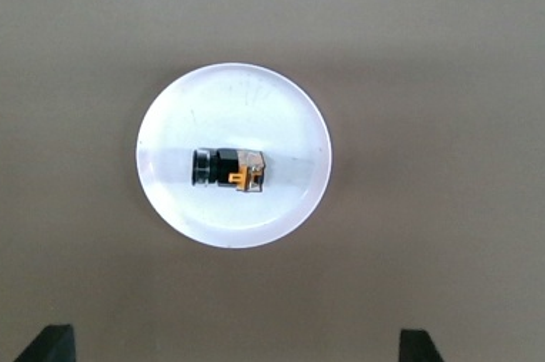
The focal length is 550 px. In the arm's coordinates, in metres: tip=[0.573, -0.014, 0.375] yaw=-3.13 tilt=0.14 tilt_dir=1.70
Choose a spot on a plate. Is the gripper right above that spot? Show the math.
Plate: at (223, 104)
Spot straight below the gripper: (256, 106)
Offset right in the picture ≈ -0.031 m
Offset up in the picture ≈ 0.001 m
Picture right, in the arm's axes = (cos(yaw), sin(yaw)) = (cos(-3.13), sin(-3.13)) = (-1.000, -0.012)
Picture up, in the arm's axes = (-sin(yaw), cos(yaw)) = (0.012, -1.000)
Move = offset right · picture right + offset up · picture up = -0.031 · (-1.000, -0.012) + 0.001 · (0.012, -1.000) = (0.031, -0.001) m
Goal = tip + move = (0.573, -0.014) + (0.031, -0.001) = (0.604, -0.015) m
Length of the move = √(0.031² + (-0.001)²) = 0.031 m
Lined up (within 0.02 m)? 0.031 ≥ 0.02, so no
